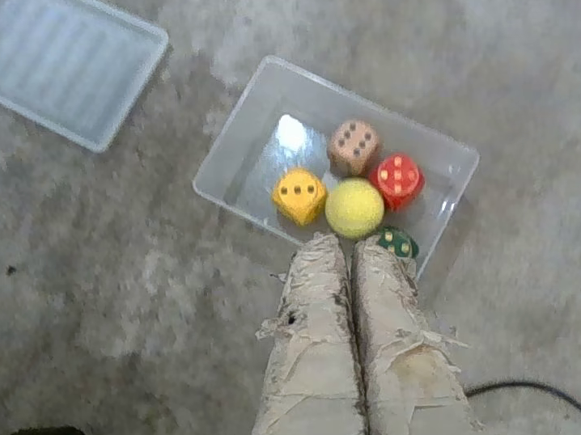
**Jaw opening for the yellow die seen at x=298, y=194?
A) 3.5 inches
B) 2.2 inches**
B) 2.2 inches

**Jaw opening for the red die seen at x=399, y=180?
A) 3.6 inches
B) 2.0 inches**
B) 2.0 inches

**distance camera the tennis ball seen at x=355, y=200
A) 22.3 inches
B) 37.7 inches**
A) 22.3 inches

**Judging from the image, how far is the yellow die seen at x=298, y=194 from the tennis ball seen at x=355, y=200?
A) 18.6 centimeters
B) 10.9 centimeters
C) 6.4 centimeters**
C) 6.4 centimeters

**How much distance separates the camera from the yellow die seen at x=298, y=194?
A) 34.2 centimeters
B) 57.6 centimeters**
B) 57.6 centimeters

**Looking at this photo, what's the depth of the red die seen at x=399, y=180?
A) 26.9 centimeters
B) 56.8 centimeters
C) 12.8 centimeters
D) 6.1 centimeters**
B) 56.8 centimeters

